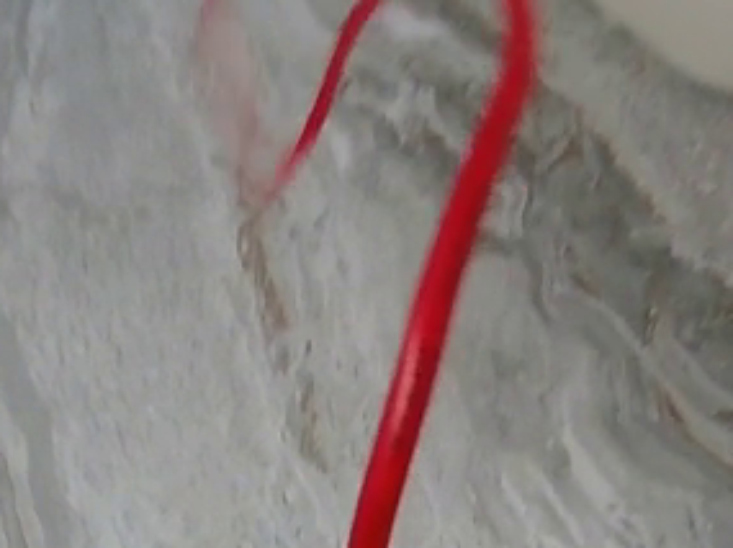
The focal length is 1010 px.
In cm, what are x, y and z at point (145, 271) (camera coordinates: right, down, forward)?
(-8.3, -0.1, 37.5)

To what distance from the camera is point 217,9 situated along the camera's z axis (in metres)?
0.43

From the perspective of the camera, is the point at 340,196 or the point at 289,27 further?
the point at 289,27

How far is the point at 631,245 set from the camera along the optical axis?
34.6 centimetres

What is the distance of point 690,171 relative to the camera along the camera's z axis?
1.164 feet

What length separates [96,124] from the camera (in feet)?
1.35

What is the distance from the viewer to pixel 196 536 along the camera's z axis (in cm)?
32.6

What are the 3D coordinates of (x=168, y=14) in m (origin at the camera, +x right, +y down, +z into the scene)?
(-0.085, -0.111, 0.432)

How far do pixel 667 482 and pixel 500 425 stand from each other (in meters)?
0.05

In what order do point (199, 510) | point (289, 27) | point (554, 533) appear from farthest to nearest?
1. point (289, 27)
2. point (199, 510)
3. point (554, 533)

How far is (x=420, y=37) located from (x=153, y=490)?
0.20 metres

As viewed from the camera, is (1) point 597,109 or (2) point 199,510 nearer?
(2) point 199,510

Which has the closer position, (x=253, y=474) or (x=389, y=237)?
(x=253, y=474)

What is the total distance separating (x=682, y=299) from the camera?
33.4 centimetres

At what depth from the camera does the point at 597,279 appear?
342 millimetres

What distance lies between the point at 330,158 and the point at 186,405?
108mm

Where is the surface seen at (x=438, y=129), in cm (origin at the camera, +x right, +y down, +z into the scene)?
(2.7, -5.4, 38.1)

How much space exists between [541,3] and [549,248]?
0.357 ft

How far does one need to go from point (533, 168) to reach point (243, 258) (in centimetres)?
11.1

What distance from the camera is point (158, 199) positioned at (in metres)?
0.39

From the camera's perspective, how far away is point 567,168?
364mm

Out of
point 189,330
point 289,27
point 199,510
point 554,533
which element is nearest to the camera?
point 554,533

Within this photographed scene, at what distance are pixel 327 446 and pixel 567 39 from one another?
0.18 meters
